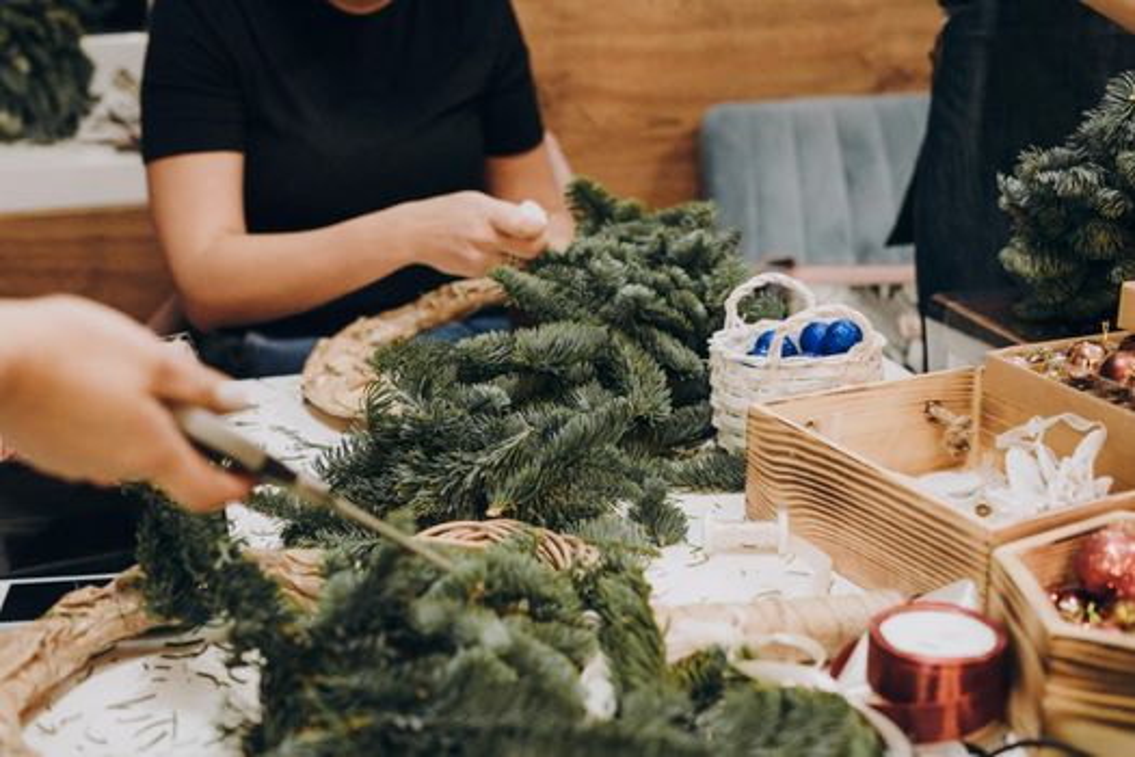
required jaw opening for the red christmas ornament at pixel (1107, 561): 0.04 meters
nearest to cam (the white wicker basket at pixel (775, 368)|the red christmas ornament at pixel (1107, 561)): The red christmas ornament
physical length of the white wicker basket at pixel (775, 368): 0.13 meters
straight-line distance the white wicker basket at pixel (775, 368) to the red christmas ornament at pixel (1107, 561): 0.39 meters
